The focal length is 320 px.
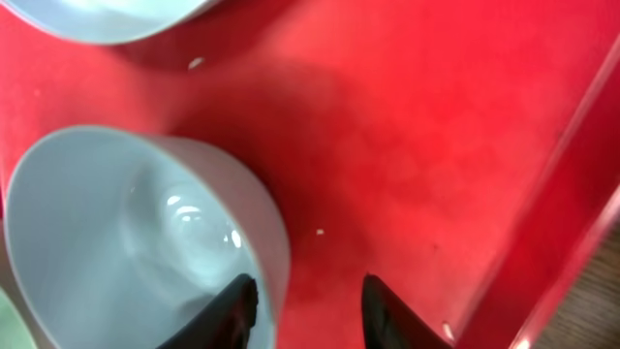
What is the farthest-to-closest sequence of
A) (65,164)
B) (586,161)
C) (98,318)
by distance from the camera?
(98,318)
(65,164)
(586,161)

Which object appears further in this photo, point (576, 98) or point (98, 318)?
point (98, 318)

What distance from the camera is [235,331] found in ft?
0.238

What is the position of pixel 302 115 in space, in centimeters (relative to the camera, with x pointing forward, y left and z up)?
(12.5, 0.2, 2.3)

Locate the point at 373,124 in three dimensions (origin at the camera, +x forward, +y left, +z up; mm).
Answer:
(118, -25, 18)

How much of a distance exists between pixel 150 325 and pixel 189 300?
22 millimetres

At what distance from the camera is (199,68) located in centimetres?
13.3

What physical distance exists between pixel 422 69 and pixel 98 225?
0.156 m

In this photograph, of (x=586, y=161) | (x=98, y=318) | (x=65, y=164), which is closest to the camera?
(x=586, y=161)

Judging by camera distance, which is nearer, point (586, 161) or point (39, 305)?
point (586, 161)

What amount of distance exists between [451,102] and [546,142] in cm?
3.3

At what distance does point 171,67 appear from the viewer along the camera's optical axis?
0.137 metres

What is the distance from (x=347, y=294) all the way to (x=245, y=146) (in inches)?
3.09

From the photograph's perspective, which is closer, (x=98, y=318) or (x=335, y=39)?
(x=335, y=39)

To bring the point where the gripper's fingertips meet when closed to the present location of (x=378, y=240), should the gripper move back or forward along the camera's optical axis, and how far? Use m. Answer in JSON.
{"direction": "forward", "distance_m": 0.034}

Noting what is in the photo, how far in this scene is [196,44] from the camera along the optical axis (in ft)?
0.429

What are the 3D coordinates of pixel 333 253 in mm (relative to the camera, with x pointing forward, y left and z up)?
(136, -12, -34)

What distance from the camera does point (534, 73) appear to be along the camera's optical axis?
0.324ft

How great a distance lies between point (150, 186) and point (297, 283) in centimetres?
8.3

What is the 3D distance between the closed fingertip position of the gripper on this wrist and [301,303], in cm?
5.9

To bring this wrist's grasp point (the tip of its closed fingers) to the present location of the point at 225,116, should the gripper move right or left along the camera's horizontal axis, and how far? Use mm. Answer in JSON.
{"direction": "left", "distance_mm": 35}

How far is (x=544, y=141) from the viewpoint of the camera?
0.102 metres

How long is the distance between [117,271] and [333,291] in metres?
0.108

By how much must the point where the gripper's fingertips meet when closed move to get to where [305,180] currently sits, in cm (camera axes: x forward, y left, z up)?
(3.7, 0.0, 3.2)

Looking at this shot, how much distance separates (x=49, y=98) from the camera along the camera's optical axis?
164mm

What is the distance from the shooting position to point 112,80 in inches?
5.85

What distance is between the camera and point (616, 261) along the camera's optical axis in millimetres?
107
